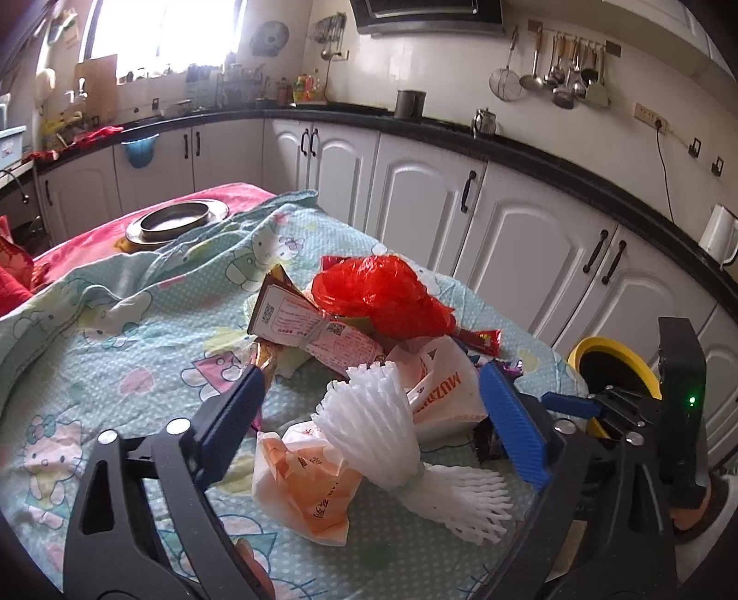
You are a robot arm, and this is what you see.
From where the picture was taken, the spot at pixel column 477, row 104 is about 1.04 metres away.
The distance of the spot at pixel column 534, row 259 from the spot at pixel column 576, row 240 is about 0.14 metres.
The distance between the lens and the spot at pixel column 525, row 245 is 0.68 metres.
The camera sees the spot at pixel column 547, row 422 at a depth of 0.07 metres.
In this image, the depth of the spot at pixel column 285, row 466 is roughly 0.11 metres.
